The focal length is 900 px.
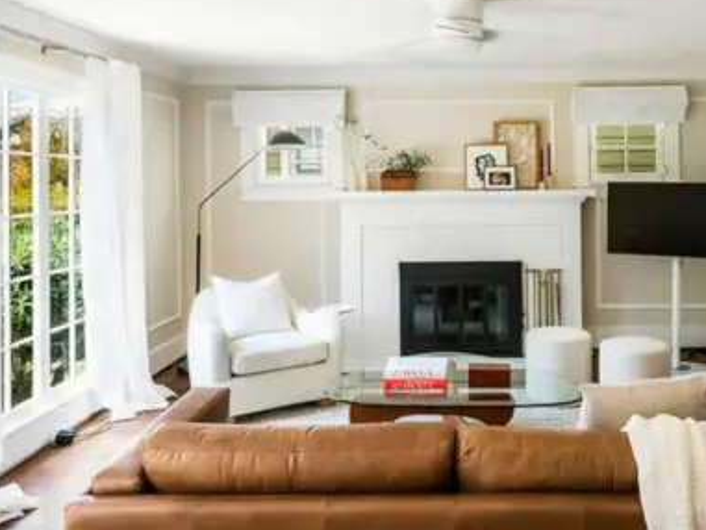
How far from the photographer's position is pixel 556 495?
2.34 metres

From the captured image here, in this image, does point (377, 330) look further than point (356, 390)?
Yes

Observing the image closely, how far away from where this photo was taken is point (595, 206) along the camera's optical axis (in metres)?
7.04

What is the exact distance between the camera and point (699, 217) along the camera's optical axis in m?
6.13

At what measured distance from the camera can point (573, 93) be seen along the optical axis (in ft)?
22.9

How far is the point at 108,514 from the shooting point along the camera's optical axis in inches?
95.8

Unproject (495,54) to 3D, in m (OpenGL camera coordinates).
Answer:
(1.00, 1.47, -6.22)

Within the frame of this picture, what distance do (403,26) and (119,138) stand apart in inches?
72.5

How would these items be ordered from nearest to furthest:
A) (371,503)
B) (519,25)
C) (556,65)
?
(371,503)
(519,25)
(556,65)

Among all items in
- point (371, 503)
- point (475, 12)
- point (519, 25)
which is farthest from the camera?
point (519, 25)

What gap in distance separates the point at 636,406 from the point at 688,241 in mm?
3696

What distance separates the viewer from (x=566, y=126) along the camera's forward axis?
7029 millimetres

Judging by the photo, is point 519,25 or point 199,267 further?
point 199,267

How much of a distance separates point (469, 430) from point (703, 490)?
2.13ft

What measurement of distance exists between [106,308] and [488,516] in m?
3.66

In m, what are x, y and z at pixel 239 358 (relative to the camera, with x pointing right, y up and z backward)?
(-0.65, -0.55, -5.31)

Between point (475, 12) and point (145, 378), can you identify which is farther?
point (145, 378)

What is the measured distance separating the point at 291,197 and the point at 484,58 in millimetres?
1884

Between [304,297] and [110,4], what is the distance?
10.3 feet

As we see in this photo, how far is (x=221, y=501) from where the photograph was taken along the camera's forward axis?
2423mm

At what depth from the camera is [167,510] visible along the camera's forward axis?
7.91 ft

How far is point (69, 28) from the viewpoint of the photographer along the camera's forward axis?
5253mm

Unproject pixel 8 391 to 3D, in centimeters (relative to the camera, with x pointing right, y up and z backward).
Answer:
(-176, -66, -482)
